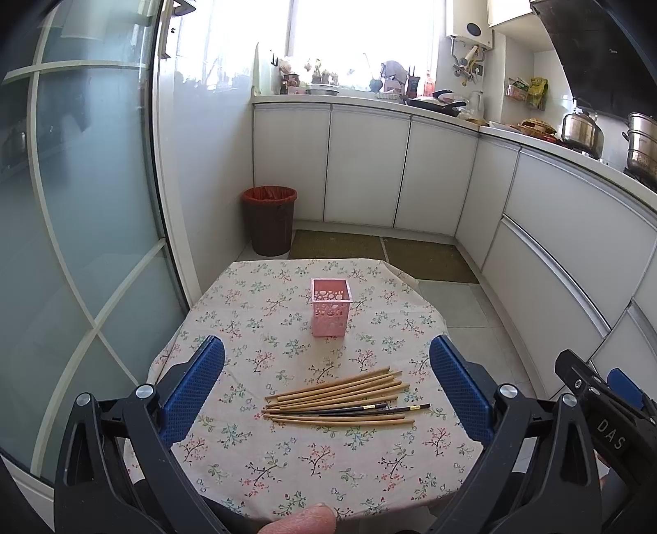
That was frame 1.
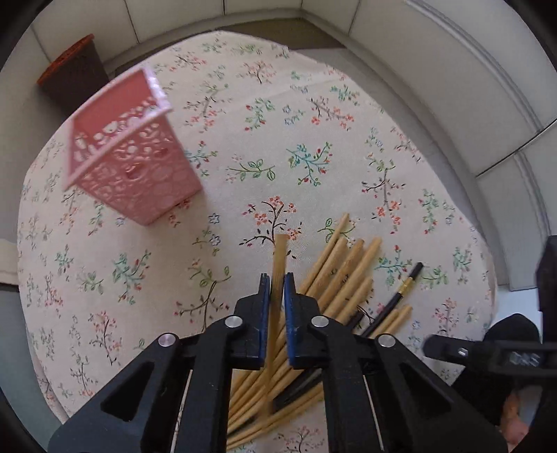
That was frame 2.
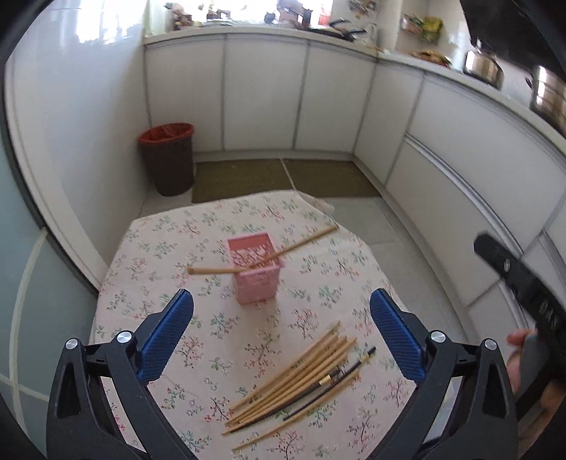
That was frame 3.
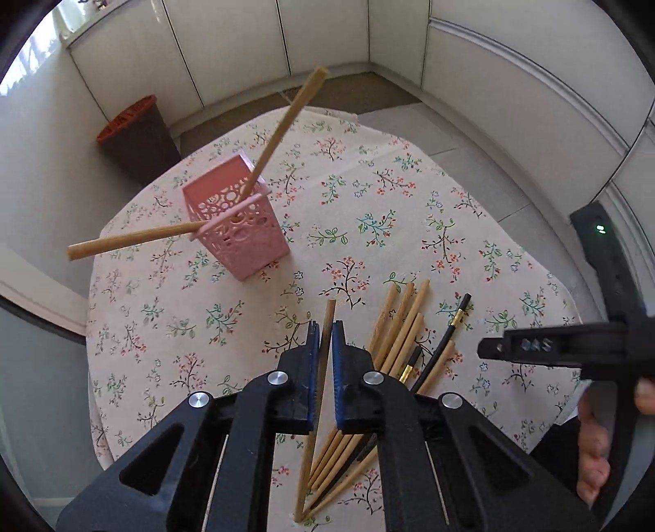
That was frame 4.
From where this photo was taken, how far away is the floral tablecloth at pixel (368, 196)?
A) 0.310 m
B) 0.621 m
A)
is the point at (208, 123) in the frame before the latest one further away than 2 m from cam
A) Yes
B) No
B)
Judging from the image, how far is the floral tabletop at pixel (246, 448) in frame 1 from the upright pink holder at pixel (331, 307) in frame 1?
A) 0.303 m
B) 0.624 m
A)
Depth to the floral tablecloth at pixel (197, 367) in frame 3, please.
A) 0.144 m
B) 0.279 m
B)
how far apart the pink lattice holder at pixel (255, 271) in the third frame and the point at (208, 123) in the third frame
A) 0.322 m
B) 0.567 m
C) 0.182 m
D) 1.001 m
D)
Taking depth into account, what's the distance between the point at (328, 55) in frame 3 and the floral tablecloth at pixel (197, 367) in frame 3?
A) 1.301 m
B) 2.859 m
A)
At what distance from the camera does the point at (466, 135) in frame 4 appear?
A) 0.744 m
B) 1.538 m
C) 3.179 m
A)
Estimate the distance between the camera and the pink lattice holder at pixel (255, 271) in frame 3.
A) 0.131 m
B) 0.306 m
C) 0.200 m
B)
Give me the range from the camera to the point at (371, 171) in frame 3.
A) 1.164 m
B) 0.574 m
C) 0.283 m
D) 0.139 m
A)
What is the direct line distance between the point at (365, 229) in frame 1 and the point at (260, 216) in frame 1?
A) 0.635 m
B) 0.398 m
A)
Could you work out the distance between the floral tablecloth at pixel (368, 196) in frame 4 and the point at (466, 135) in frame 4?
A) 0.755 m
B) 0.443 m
A)
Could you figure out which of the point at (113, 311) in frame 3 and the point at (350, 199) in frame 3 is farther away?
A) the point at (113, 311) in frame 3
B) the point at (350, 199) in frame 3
B)
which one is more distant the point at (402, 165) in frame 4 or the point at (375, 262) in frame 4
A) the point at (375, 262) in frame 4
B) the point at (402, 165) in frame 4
B)
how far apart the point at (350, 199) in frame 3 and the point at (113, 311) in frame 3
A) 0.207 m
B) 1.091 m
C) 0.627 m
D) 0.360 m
B)
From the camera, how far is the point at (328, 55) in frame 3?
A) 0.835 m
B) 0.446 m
A)
